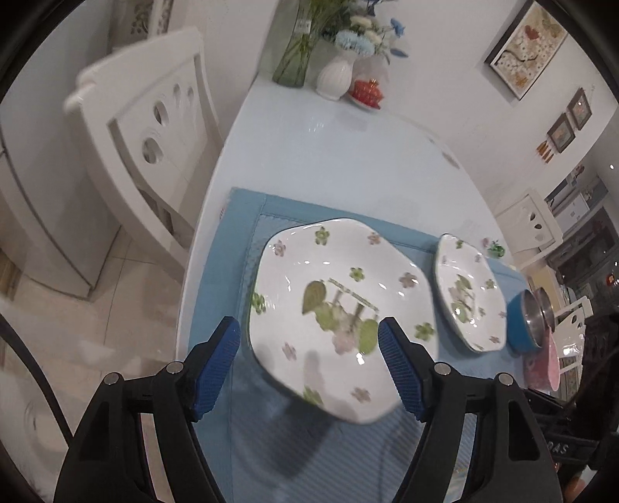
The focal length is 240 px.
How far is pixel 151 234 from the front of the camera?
0.706 ft

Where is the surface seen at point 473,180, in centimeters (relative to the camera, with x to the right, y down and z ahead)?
(78.1, -36.5, 87.2)

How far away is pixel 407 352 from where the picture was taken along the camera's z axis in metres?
0.08

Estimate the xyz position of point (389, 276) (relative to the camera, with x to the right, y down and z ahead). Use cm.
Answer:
(8.8, 2.0, 24.4)

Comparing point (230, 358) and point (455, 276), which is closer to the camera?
point (230, 358)

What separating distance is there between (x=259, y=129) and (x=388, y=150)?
0.929 feet

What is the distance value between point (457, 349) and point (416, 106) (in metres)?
0.76

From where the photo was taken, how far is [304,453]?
0.14 m

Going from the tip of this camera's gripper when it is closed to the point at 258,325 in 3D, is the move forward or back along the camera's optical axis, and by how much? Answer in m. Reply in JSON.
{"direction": "forward", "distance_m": 0.027}

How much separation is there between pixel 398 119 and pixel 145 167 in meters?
0.75

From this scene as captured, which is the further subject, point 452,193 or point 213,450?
point 452,193

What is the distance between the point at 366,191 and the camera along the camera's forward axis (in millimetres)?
338

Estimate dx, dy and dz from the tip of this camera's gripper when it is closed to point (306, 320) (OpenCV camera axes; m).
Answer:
(0.000, 0.018, 0.065)

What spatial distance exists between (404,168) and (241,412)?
1.616 feet

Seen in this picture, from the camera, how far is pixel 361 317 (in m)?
0.22

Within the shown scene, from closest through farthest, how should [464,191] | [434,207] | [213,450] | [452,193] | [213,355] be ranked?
[213,355] < [213,450] < [434,207] < [452,193] < [464,191]

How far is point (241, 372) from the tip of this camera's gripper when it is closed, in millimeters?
73

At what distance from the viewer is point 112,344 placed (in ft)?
1.97

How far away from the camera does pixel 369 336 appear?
20.8 centimetres

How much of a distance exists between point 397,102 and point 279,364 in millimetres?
811

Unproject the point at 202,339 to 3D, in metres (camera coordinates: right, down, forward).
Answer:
(-0.077, 0.061, 0.157)

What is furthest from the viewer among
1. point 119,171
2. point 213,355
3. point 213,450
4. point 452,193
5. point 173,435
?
point 452,193

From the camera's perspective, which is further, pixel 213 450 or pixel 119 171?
pixel 119 171

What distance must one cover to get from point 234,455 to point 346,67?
724 mm

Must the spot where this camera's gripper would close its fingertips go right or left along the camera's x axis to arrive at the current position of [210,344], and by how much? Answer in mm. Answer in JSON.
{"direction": "left", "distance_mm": 39}

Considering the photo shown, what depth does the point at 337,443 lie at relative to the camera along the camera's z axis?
14.7cm

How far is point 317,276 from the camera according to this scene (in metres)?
0.22
